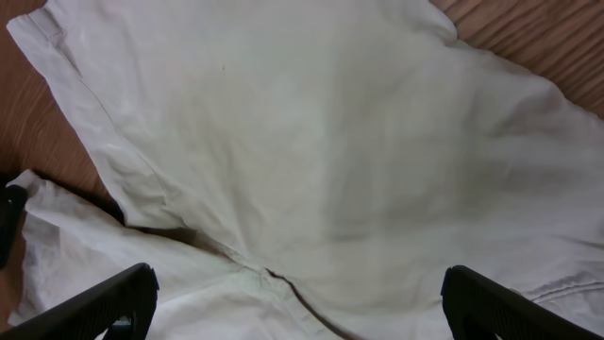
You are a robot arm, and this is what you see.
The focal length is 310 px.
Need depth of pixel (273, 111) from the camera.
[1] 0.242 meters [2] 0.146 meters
[1]
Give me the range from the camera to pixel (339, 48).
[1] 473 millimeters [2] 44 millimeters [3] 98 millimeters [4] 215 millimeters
[4]
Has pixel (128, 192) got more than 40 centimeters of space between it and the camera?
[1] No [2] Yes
[1]
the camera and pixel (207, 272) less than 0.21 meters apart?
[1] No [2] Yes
[1]
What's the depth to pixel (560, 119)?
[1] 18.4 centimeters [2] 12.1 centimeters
[1]
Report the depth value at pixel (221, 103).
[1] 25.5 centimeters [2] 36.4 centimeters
[1]
